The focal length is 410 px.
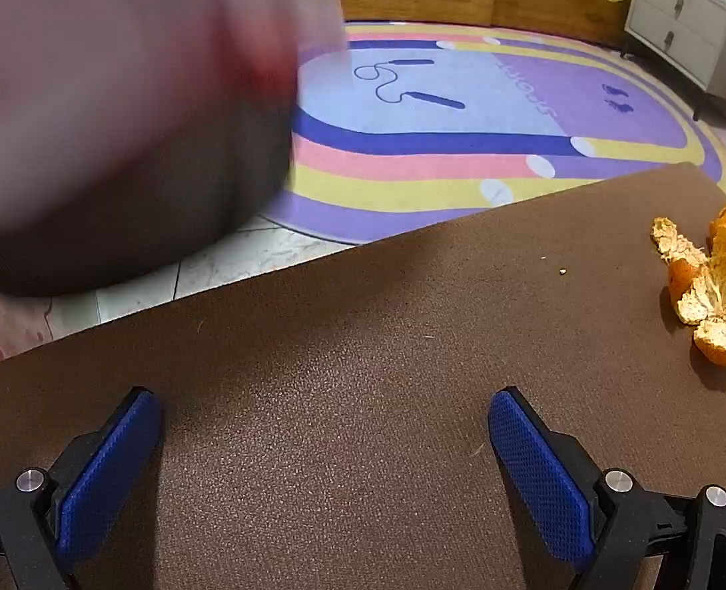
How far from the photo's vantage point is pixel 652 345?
0.123m

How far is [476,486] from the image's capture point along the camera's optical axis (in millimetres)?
98

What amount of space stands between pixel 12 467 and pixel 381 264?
148 mm

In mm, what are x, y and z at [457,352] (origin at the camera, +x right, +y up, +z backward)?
(29, -18, -122)

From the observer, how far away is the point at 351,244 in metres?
0.538

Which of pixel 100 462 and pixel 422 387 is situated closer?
pixel 100 462

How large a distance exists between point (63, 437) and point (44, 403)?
0.016 m

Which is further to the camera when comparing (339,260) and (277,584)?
(339,260)

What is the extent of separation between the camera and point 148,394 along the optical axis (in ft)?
0.327

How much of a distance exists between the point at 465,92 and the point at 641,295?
2.631 feet

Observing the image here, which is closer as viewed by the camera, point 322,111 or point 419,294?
point 419,294

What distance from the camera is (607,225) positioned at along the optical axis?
0.162 m

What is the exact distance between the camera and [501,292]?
0.137 m

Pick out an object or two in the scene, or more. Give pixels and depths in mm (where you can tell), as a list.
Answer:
- colourful rug (487,128): 716 mm
- brown mat (354,361): 120 mm
- grey nightstand (700,27)
- dark bin (66,41)

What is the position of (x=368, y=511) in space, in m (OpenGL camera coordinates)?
(0.002, -0.055, -0.094)

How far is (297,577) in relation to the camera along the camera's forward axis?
8.3 cm

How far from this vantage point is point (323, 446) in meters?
0.104

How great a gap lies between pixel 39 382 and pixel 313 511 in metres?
0.103
